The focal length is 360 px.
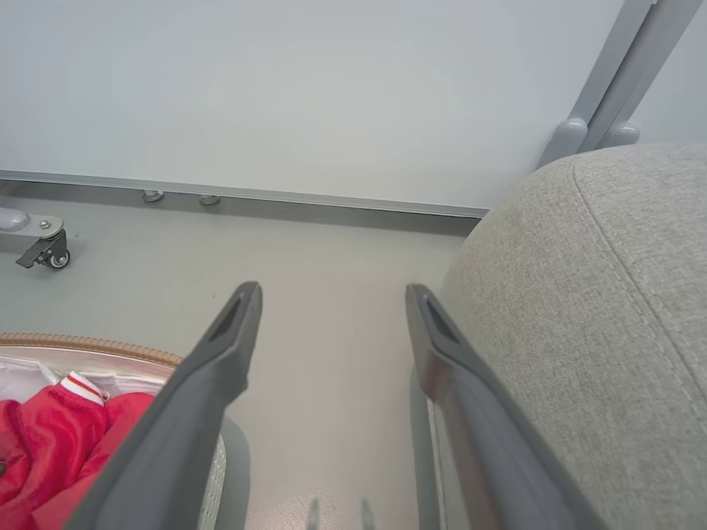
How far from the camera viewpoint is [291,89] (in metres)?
0.45

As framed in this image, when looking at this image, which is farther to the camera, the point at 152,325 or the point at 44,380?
the point at 152,325

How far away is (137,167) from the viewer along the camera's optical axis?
1.803 ft

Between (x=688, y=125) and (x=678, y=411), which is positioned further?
(x=688, y=125)

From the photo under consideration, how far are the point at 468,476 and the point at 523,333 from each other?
149 millimetres

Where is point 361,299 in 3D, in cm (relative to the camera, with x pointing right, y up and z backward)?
(1.3, -5.2, -53.8)

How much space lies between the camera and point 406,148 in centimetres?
50.9

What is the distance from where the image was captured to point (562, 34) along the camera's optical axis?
1.319 ft

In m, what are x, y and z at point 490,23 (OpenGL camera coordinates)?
(0.149, 0.262, -0.396)

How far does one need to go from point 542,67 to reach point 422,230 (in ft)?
0.96

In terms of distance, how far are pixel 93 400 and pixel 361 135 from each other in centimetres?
43.7

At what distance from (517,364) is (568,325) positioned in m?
0.03

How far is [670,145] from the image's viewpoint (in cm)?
23.3

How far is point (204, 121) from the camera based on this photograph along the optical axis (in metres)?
0.49

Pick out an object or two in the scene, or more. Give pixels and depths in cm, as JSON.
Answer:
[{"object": "pale wall", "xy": [291, 88], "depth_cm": 45.3}, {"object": "caster", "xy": [44, 253], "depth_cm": 49.1}]

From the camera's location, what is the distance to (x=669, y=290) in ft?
0.53

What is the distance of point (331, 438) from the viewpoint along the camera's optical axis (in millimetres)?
408

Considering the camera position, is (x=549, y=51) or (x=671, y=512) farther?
(x=549, y=51)
